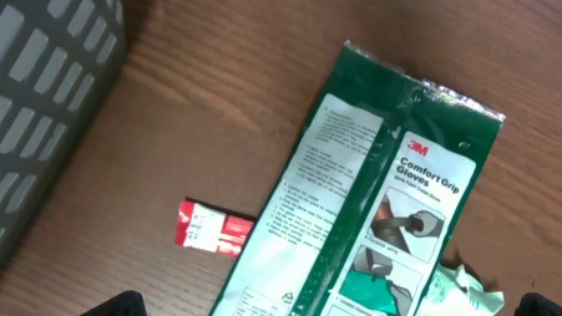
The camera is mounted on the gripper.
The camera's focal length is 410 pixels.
**Which sits further from the lens, the point at (128, 49) or the point at (343, 248)?**
The point at (128, 49), by depth.

**So how far is the point at (313, 24) from the point at (371, 37)? Roughly is fine.**
Around 5 centimeters, point to point.

**What depth does the camera see the point at (352, 176) at? Roughly is fine.**
Its depth is about 30 centimeters.

**Depth of the point at (252, 51) from the viewer? Roughly is fine.**
It's about 34 centimeters away.

